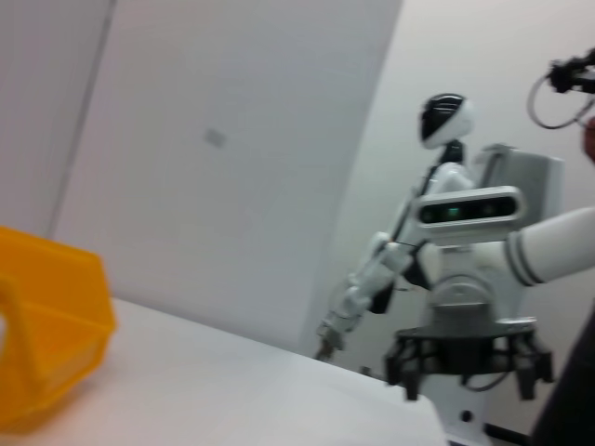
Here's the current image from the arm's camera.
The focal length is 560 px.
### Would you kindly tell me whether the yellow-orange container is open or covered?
It is open, with part of its inside visible.

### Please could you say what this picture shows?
It shows a robotics workspace with white robot equipment beside a white surface and a yellow-orange container.

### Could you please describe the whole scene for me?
A white work surface runs across the lower part of the view, with a yellow-orange container at the left edge and pale walls or panels behind it. On the right is a white robot arm with a dark gripper, and a white and black humanoid-looking robot stands in the background. The picture is tilted and somewhat blurry.

### Depth check: which is nearer the camera, the yellow bin at column 46, row 335 or the spot at pixel column 538, row 144?
yellow bin at column 46, row 335

